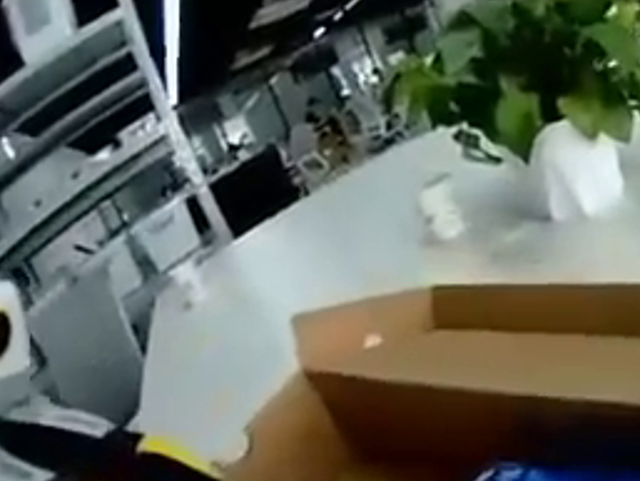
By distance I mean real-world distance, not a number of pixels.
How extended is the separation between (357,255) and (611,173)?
441 mm

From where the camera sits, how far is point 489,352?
1.091 ft

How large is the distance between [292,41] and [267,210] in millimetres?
3857

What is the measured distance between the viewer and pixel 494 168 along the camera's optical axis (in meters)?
0.979

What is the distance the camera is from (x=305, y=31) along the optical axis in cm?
599.7

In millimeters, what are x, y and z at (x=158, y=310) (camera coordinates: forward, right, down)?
(1383, -451, 167)

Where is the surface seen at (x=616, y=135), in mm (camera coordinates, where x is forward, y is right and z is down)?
(504, 314, -126)

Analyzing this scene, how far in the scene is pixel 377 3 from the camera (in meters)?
6.001

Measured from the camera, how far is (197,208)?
93.28 inches

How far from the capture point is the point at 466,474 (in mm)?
295

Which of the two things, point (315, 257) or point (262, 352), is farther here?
point (315, 257)

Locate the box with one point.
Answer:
(534, 347)

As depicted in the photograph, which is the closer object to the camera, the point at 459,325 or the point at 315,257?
the point at 459,325

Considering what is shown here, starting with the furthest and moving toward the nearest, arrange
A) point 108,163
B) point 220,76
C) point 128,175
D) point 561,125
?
1. point 220,76
2. point 128,175
3. point 108,163
4. point 561,125

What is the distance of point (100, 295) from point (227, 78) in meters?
5.086

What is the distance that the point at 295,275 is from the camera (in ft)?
3.157

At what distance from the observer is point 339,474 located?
37.6 cm

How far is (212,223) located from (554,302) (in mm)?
1975
